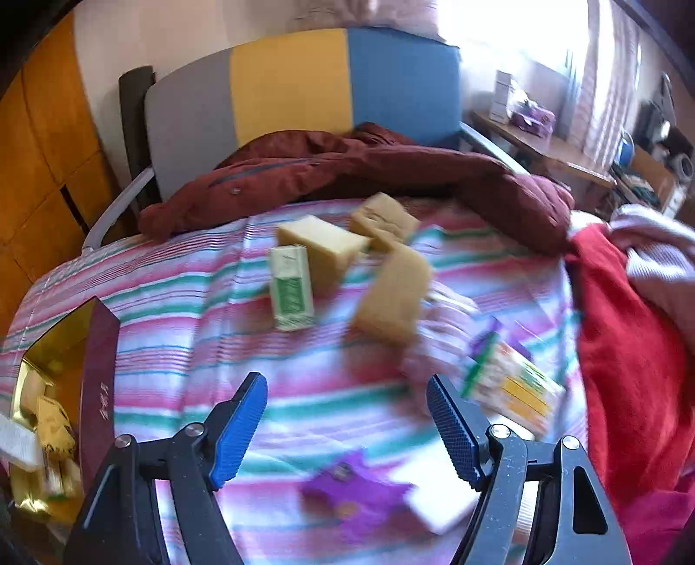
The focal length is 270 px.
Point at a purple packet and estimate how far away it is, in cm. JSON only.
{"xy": [356, 491], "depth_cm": 13.4}
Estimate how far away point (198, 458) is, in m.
0.061
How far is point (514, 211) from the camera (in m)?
0.281
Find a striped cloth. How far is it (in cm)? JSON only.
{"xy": [182, 313], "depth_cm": 26.7}
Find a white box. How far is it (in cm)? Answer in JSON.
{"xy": [439, 491], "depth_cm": 13.2}
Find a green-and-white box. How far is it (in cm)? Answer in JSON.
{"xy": [291, 286], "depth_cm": 22.1}
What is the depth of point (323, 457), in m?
0.177
